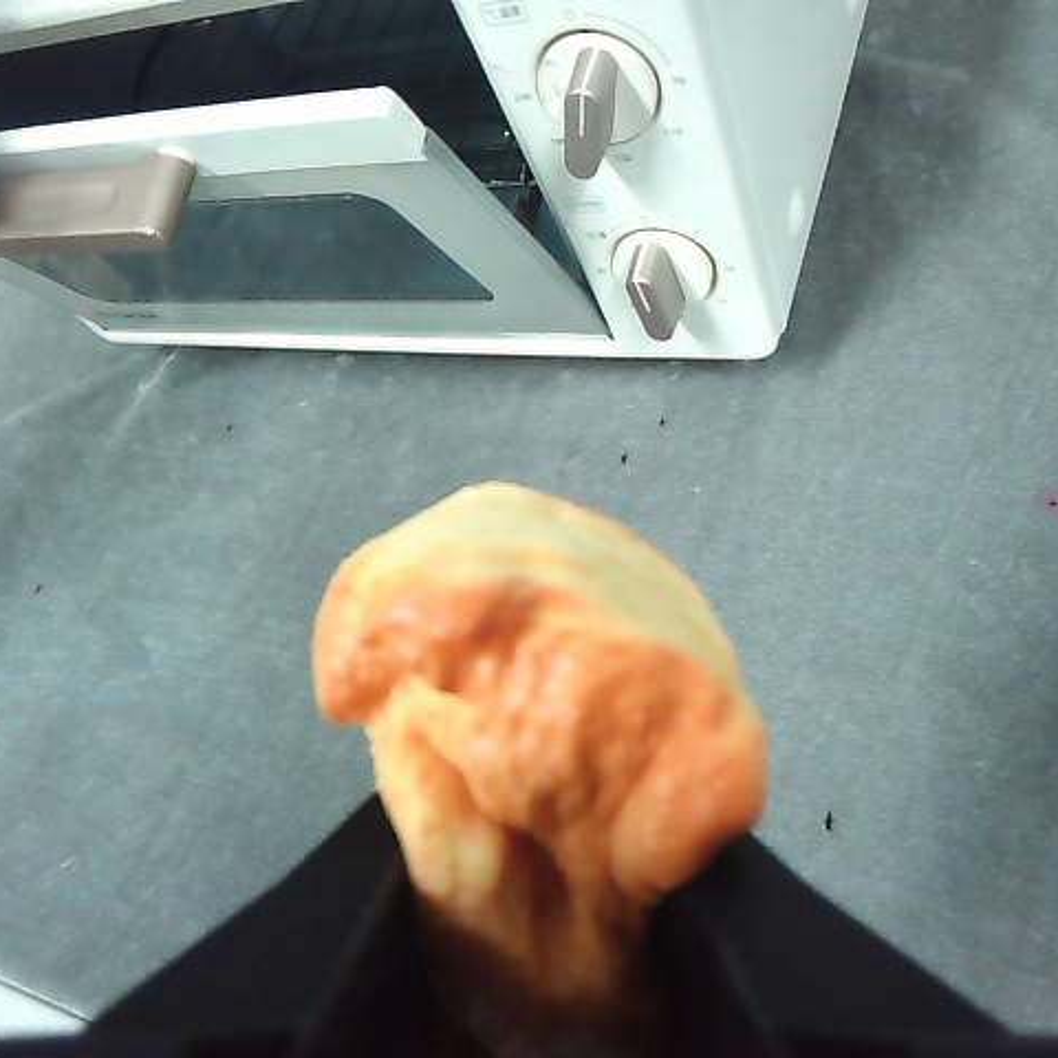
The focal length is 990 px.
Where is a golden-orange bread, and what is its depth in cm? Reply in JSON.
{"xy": [538, 673], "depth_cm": 8.0}
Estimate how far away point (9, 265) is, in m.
0.489
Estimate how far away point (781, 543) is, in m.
0.364
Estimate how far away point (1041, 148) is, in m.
0.408
